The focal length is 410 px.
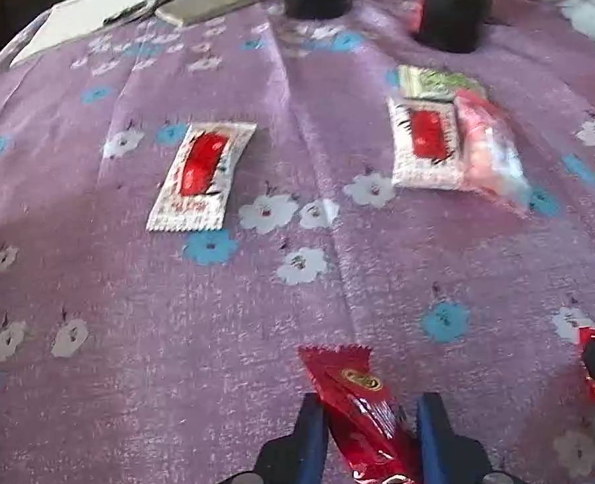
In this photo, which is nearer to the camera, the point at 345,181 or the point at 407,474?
the point at 407,474

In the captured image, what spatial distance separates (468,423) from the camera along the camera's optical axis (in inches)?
4.81

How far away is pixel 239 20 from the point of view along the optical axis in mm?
345

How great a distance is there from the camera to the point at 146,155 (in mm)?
219

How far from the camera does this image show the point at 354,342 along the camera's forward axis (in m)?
0.145

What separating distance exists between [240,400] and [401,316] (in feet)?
0.222

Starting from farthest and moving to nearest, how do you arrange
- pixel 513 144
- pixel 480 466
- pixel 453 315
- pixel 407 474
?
pixel 513 144, pixel 453 315, pixel 407 474, pixel 480 466

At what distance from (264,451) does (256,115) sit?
0.622ft

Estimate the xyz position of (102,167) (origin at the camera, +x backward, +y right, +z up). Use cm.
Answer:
(-21.8, -11.5, 4.6)

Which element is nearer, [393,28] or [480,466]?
[480,466]

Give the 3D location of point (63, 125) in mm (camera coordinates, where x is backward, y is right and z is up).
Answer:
(-254, -171, 88)

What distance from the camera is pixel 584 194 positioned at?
0.187 metres

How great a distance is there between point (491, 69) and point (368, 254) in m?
0.206

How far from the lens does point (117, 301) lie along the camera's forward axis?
0.163m

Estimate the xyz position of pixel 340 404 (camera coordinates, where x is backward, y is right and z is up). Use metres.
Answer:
(-0.108, 0.011, -0.045)

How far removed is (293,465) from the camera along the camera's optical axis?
8.1 centimetres

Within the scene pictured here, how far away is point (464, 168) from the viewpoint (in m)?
0.185

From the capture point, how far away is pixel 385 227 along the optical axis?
0.586 feet

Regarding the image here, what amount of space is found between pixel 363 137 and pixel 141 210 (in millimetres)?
121

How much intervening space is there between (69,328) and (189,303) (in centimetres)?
5.8

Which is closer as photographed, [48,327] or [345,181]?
[48,327]

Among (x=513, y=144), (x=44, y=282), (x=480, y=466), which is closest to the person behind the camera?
(x=480, y=466)

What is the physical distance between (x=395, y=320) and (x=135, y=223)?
128mm
